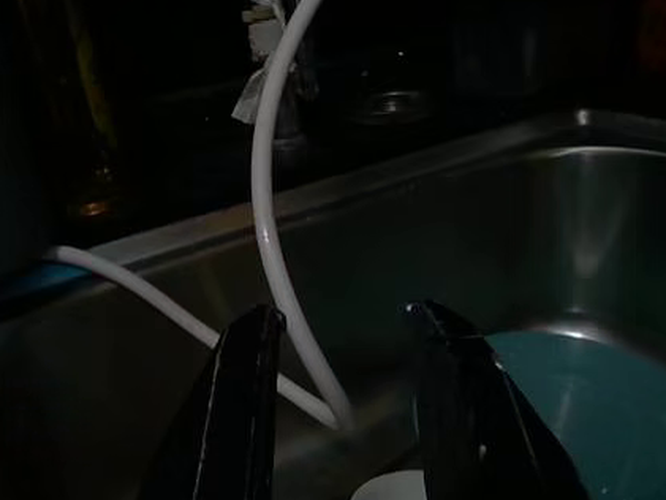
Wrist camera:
Tell me how far it is between the spot at pixel x=434, y=166 and the spot at pixel x=546, y=244. Use centimeters. A rough figure will do. Return JSON.
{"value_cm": 13}
30 cm: is the spot at pixel x=600, y=371 farther than that from the camera? Return JSON.
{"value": true}
How far into the scene is the spot at pixel x=434, y=166, counting from the camera, in centimeters? A rough figure will do. Return JSON.
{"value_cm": 51}
I want to know how far the spot at pixel x=546, y=244 is from the camera. Use centimeters. A rough figure will do. Return JSON.
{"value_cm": 56}
Camera-wise, the spot at pixel x=11, y=152 or the spot at pixel x=617, y=250, which is closer? Return JSON.
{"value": "spot at pixel x=11, y=152"}
Guess how far the spot at pixel x=374, y=386 is from the lens. Use centimeters. A rough figure will do. Return JSON.
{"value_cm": 53}
